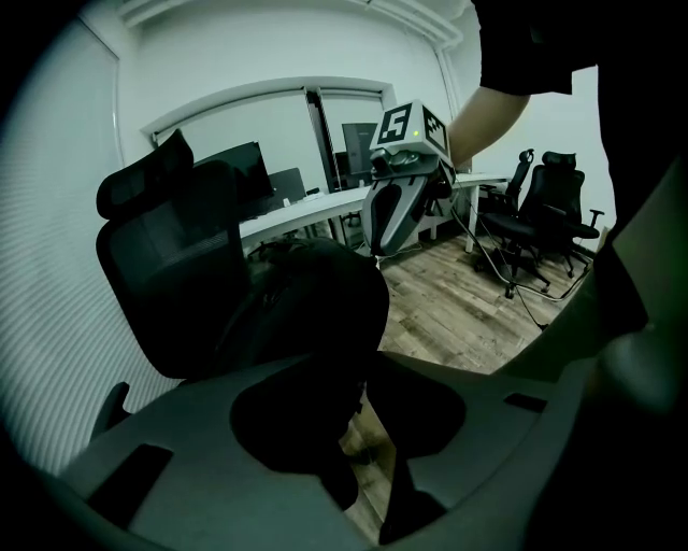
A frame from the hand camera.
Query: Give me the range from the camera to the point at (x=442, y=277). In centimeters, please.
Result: 133.1 centimeters.
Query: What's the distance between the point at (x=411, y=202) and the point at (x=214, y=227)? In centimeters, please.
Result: 46.3 centimeters.
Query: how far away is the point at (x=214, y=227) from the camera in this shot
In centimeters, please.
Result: 35.4 centimeters.
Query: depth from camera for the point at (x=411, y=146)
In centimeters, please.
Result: 14.9 centimeters.
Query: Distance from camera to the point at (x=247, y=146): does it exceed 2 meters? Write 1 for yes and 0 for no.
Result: 0
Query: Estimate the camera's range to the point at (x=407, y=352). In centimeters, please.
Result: 86.8 centimeters.
